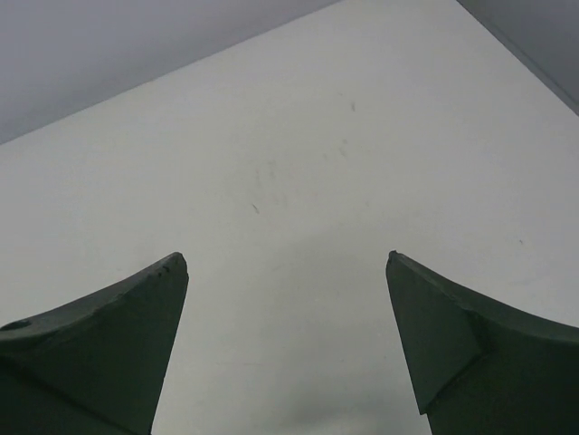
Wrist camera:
please estimate depth for the spot at column 285, row 67
Answer in centimeters. Round it. Leave out the unit.
Answer: 44
Which has the larger distance to the camera, the spot at column 281, row 407 or the spot at column 195, row 258?
Answer: spot at column 195, row 258
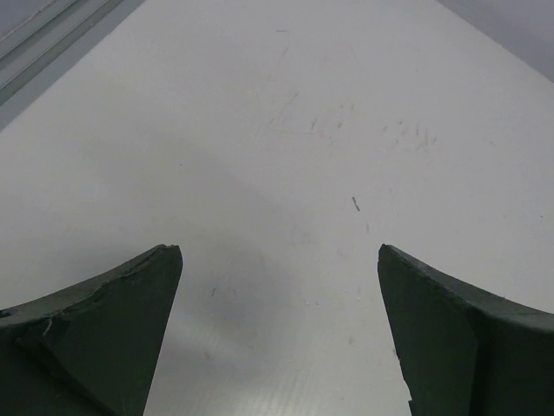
please estimate depth for the spot at column 197, row 93
Answer in centimeters. Round it. Leave out the unit.
Answer: 27
Which has the larger distance to the camera, the spot at column 58, row 175 or the spot at column 15, row 326?
Answer: spot at column 58, row 175
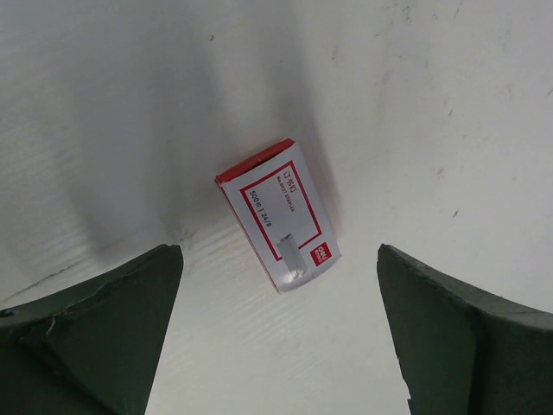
please estimate depth for the spot at column 384, row 399
Answer in centimeters. Round it. Leave out the unit.
Answer: 26
Which has the larger distance to the camera, the spot at column 19, row 209 or the spot at column 183, row 317?
Answer: spot at column 183, row 317
